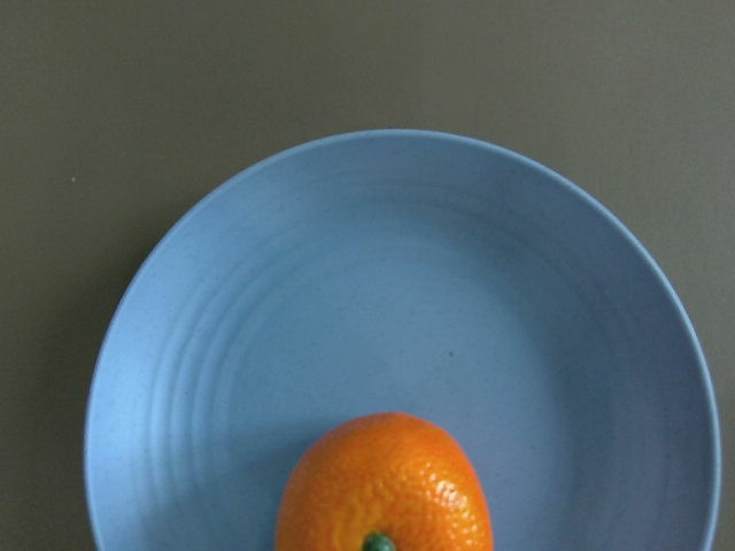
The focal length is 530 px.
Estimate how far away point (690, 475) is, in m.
0.187
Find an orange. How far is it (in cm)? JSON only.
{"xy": [385, 487], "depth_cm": 16.2}
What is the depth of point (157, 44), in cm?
24.4
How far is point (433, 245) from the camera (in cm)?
21.6
